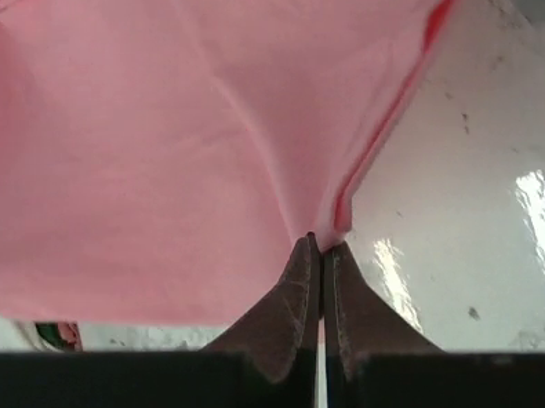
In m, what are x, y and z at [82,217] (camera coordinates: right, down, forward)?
(-0.132, 0.009, 0.393)

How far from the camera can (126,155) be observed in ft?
1.238

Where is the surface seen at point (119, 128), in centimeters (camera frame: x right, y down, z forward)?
(-10.5, -5.3, 38.5)

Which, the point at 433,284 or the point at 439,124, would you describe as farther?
the point at 433,284

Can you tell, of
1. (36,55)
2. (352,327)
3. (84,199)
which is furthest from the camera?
(36,55)

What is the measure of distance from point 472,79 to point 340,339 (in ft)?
0.590

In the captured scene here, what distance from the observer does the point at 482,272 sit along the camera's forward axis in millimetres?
250

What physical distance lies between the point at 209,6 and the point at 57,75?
0.181 metres

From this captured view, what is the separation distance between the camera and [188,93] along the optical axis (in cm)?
33.8

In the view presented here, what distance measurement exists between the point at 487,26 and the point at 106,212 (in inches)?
10.72

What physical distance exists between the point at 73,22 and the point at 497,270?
35.0 cm

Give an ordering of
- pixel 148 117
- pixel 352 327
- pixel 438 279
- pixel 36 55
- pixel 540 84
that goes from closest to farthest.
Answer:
1. pixel 352 327
2. pixel 540 84
3. pixel 438 279
4. pixel 148 117
5. pixel 36 55

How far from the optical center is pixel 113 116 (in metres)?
0.391

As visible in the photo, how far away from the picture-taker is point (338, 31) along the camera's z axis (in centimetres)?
25.5

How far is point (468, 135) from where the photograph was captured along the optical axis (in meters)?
0.236

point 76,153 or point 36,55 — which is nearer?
point 76,153

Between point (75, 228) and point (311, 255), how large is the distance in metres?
0.305

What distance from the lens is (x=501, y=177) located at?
0.755 feet

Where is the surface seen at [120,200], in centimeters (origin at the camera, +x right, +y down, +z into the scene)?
(-10.0, -0.3, 37.3)

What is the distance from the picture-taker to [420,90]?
0.806ft

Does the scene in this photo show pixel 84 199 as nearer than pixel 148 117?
No

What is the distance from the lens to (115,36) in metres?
0.386

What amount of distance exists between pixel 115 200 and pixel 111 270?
48 millimetres
